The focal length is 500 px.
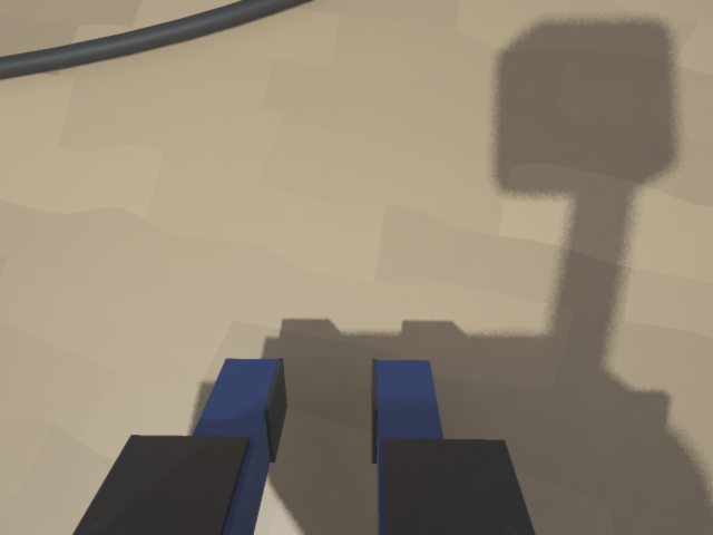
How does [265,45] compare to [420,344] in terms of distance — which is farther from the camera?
[265,45]

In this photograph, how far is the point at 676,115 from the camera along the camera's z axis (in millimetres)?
159

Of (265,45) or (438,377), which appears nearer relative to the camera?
(438,377)

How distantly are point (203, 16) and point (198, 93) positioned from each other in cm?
2.6

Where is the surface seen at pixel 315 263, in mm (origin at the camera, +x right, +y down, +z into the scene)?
(-12, -1, 152)

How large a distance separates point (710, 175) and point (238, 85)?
0.500 ft

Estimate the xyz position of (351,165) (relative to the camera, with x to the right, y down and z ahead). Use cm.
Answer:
(-0.2, -3.3, 16.0)

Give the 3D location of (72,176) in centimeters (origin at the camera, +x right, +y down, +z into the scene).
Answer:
(-9.2, -3.0, 16.3)

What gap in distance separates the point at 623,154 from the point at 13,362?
0.197 m

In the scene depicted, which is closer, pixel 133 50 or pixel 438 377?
pixel 438 377

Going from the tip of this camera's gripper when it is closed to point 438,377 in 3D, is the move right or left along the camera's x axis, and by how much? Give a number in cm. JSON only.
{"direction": "right", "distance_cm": 3.0}

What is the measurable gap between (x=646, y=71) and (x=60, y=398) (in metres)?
0.208

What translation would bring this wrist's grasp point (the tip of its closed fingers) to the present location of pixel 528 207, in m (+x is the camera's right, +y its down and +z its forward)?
(0.060, -0.047, 0.031)

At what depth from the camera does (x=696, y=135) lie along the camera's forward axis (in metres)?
0.157

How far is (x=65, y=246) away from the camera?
0.157 metres

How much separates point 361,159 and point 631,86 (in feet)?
0.297

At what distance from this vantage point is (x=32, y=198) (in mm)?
162

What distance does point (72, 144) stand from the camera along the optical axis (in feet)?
0.544

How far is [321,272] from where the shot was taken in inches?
5.97

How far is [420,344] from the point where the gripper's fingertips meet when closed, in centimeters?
3.5

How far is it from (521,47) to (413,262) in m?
0.083

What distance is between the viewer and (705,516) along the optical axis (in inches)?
5.18

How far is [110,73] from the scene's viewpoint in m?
0.172

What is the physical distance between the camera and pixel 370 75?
16.7 centimetres
